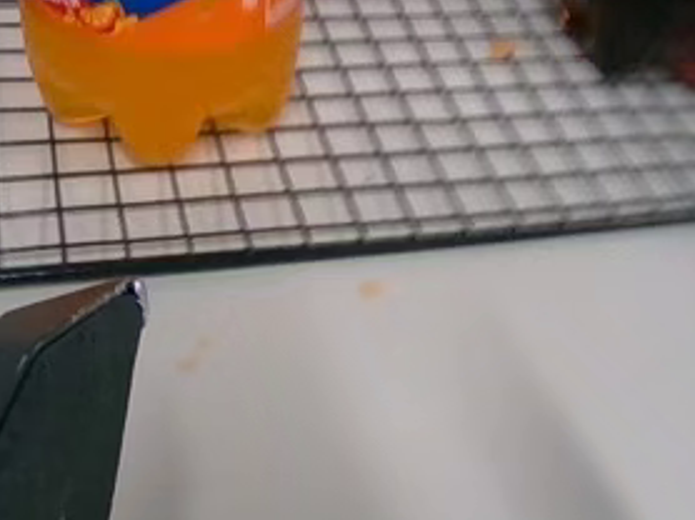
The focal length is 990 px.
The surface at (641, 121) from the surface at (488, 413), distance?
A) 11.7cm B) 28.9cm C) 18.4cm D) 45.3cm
A
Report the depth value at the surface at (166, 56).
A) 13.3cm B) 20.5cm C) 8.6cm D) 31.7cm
B
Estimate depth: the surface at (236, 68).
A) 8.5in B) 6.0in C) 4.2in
A
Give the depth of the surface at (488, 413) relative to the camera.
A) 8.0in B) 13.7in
A
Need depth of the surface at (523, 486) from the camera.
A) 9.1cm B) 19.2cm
B
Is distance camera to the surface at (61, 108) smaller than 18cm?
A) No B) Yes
A
